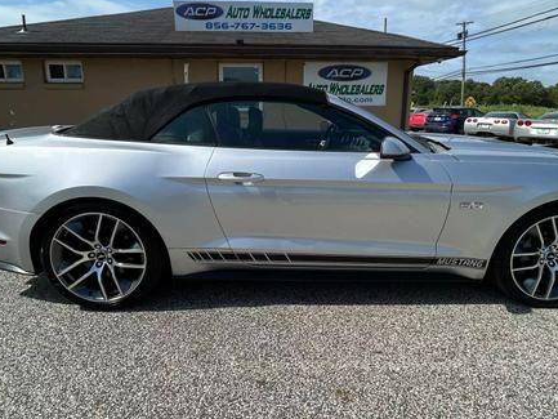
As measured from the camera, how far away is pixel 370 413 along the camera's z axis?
1.88 meters

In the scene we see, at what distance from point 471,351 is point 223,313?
154 centimetres

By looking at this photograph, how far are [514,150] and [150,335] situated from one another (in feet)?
9.57

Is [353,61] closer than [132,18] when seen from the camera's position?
Yes

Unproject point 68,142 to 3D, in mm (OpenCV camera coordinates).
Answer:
(-1441, -468, 2540)

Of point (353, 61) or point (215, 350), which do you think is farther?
point (353, 61)

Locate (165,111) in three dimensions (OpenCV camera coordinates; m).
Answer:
(-0.80, -0.70, 2.61)

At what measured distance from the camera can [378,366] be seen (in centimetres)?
217

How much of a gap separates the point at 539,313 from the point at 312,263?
1.60 meters

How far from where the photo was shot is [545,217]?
262 centimetres

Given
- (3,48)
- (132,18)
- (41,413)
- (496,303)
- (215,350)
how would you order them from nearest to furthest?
(41,413)
(215,350)
(496,303)
(3,48)
(132,18)

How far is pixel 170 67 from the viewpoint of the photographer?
8.52 meters

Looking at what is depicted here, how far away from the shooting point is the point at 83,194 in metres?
2.45

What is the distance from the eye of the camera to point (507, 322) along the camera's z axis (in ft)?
8.44

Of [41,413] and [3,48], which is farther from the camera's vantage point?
[3,48]

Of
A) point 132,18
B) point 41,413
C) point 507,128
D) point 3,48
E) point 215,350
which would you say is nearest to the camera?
point 41,413

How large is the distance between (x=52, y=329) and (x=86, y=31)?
8.68 metres

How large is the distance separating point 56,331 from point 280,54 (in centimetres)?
704

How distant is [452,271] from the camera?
105 inches

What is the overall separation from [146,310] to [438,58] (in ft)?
27.5

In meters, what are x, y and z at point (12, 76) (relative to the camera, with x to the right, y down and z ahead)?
(-6.25, -3.13, 8.51)

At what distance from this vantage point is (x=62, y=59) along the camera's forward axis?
329 inches

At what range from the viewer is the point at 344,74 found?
868 cm
